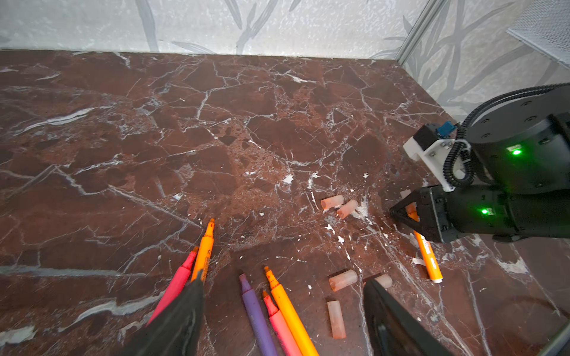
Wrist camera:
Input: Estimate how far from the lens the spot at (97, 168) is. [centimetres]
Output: approximately 28.8cm
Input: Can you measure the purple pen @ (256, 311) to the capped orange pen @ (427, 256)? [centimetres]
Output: approximately 26.3cm
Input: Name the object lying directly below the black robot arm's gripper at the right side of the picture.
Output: an orange marker pen
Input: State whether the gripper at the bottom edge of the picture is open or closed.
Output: open
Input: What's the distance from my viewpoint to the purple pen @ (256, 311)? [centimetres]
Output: approximately 22.6cm
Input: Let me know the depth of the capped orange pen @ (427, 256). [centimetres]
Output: approximately 30.5cm
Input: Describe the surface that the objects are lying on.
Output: dark reddish-brown marble-patterned surface
